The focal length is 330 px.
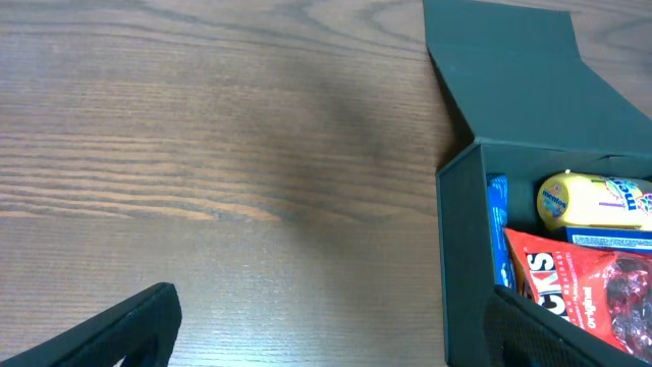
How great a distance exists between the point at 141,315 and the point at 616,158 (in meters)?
0.37

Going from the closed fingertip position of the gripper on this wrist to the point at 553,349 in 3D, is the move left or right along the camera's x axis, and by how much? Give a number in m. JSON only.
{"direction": "right", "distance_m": 0.046}

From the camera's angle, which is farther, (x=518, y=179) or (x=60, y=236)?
(x=518, y=179)

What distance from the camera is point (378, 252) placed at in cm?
31.4

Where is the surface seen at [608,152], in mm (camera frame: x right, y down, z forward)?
(241, -27, 282)

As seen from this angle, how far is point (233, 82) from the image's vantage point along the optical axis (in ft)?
1.15

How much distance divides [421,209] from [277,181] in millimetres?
145

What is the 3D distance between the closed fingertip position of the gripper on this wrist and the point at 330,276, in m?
0.21

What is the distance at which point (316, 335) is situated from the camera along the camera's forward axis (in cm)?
28.7

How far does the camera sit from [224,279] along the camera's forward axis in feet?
0.96

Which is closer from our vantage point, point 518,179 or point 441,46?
point 518,179

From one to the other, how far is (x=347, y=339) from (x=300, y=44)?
311 mm

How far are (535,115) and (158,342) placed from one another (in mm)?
340

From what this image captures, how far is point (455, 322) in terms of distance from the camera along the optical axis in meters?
0.28

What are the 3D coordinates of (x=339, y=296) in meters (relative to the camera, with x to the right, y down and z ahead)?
(0.010, 0.101, 0.299)

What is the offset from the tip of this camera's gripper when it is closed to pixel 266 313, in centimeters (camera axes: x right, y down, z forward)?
(-5.4, 7.9, 19.3)

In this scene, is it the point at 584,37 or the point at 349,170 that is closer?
the point at 349,170

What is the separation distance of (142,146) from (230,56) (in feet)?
0.44

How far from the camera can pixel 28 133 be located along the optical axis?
312mm

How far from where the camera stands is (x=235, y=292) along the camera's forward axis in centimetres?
29.0

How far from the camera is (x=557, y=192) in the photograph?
0.30 m

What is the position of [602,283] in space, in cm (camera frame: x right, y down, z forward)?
(21.5, 7.8, 25.7)

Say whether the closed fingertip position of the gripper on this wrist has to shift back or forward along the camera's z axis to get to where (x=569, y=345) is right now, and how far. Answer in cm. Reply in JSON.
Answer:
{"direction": "back", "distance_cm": 3.3}

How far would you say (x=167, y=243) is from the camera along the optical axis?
0.30 m

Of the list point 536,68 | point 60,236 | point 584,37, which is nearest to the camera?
point 60,236

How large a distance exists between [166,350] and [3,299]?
0.954 feet

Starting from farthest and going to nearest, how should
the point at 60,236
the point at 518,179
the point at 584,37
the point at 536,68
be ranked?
1. the point at 584,37
2. the point at 536,68
3. the point at 518,179
4. the point at 60,236
